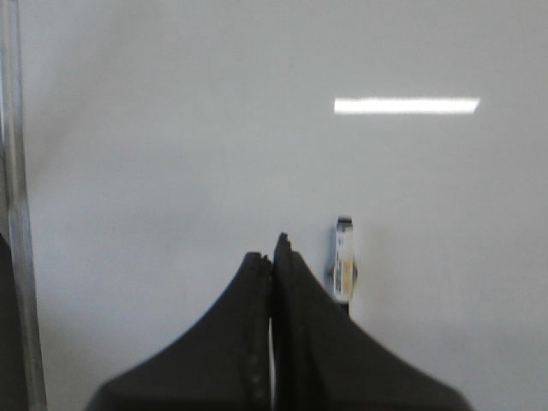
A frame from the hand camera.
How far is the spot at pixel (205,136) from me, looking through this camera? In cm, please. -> ~40.1 centimetres
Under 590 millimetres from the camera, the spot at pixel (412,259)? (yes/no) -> yes
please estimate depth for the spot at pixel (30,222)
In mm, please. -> ~425 millimetres
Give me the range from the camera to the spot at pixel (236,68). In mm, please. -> ~392 millimetres
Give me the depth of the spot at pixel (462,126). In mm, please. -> ~381 millimetres
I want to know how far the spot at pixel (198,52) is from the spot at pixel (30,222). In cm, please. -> ~23.9 centimetres
